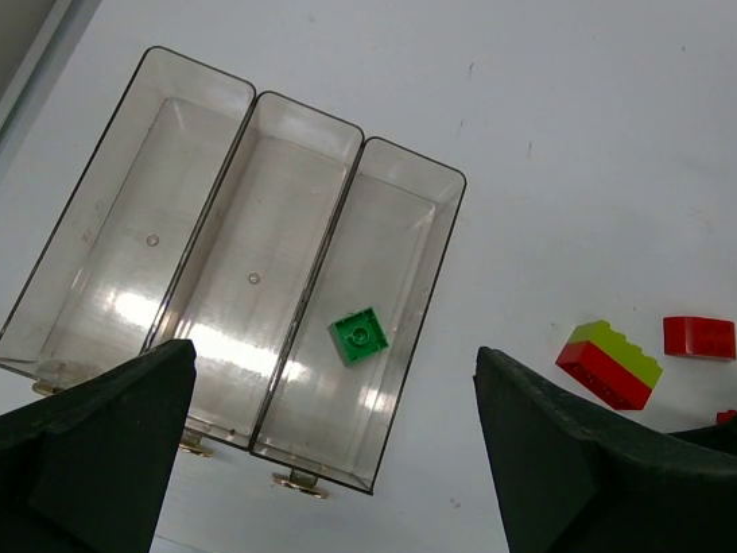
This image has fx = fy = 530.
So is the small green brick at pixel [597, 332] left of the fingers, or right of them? Hmm, right.
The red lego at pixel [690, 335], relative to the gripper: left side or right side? From what I can see, right.
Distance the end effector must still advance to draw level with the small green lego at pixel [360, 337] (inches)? Something like 5.5 in.
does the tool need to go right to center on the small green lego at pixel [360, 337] yes
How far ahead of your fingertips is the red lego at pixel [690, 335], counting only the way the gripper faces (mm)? Looks like 169 mm.
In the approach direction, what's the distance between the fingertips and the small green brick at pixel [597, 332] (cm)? Looks like 15.2 cm.
